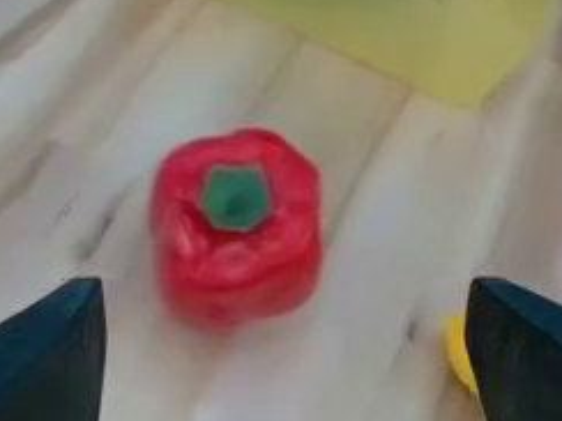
<question>gripper aperture needed for the glossy red pepper at (236,226)? In mm, please.</question>
<answer>68 mm</answer>
<question>What depth does the camera see the glossy red pepper at (236,226) at? In mm, please.</question>
<answer>291 mm</answer>
